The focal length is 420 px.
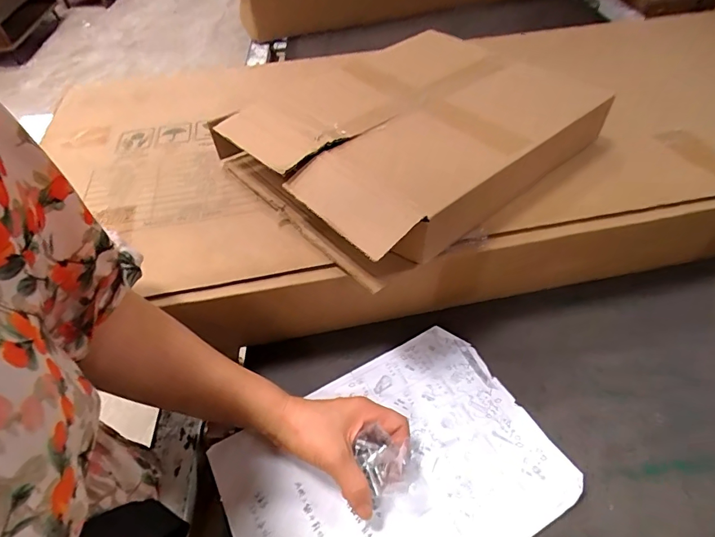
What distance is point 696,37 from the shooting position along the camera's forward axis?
58.1cm

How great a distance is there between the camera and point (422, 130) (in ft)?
1.524

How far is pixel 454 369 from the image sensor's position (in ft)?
1.534

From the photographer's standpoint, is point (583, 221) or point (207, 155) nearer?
point (583, 221)

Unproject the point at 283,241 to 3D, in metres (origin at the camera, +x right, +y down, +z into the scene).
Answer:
(-0.079, -0.029, 0.450)

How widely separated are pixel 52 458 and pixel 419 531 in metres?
0.299

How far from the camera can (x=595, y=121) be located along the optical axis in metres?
0.428

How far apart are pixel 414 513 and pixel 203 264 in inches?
12.19

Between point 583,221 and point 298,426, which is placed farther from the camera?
point 583,221

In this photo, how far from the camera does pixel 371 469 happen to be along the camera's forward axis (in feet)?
1.212

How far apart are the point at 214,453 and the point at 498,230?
1.184 feet

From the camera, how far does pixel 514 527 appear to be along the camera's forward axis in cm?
36.6

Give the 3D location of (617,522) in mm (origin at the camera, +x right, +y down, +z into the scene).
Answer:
(224, 218, 365)

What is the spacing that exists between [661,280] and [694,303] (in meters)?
0.042

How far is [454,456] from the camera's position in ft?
1.339

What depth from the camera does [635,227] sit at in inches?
17.27

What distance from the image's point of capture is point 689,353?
46.0 cm

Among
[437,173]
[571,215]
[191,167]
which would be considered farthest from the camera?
[191,167]

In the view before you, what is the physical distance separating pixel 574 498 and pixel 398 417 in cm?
16.8

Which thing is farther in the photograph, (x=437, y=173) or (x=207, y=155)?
(x=207, y=155)

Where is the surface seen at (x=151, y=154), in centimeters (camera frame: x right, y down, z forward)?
(-28.7, -15.9, 59.0)

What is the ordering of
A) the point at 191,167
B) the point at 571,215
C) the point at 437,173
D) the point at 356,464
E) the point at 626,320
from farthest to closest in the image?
the point at 191,167
the point at 626,320
the point at 571,215
the point at 437,173
the point at 356,464

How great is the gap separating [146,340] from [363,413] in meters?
0.200
